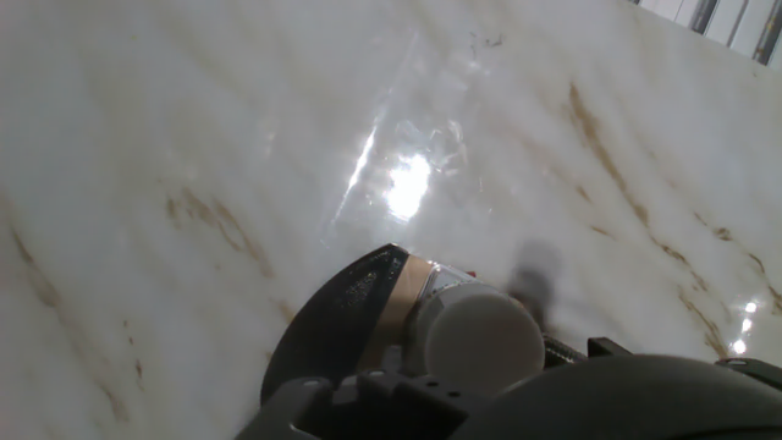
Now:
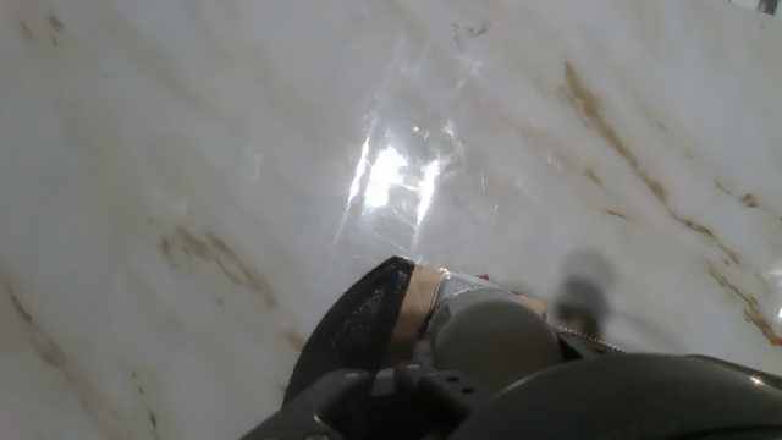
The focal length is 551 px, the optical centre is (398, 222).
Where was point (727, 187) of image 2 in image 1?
[705, 219]
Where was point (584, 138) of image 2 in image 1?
[579, 156]
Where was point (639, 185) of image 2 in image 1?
[624, 206]
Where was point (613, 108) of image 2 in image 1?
[610, 131]
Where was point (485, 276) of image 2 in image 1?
[473, 273]
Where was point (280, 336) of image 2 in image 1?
[271, 306]
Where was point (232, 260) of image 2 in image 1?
[233, 228]
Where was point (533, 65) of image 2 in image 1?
[540, 81]
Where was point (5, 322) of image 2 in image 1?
[6, 259]
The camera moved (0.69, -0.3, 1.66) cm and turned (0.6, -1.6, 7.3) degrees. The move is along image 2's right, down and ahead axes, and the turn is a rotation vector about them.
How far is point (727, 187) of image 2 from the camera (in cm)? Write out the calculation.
Same point in image 1: (705, 219)
Lens distortion: small
Without the rotation = (705, 219) rotated by (-0.6, 1.6, -7.3) degrees = (723, 184)
Shift in x = 723 - 727 = -4 px, too small to triangulate
Depth ≈ 31.5 cm
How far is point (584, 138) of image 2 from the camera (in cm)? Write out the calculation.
Same point in image 1: (579, 156)
Lens distortion: small
Without the rotation = (579, 156) rotated by (-0.6, 1.6, -7.3) degrees = (586, 138)
Shift in x = 586 - 584 = 2 px, too small to triangulate
Depth ≈ 31.6 cm
